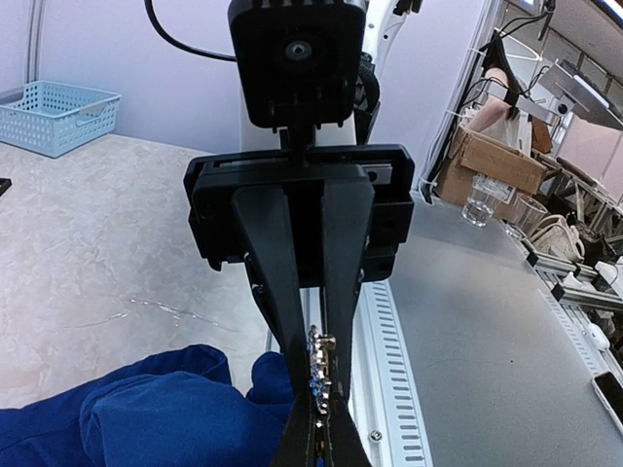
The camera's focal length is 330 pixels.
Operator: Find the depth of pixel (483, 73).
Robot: ~24.9 inches
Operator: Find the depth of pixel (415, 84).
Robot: ~26.2 inches
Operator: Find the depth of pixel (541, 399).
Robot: ~12.5 inches
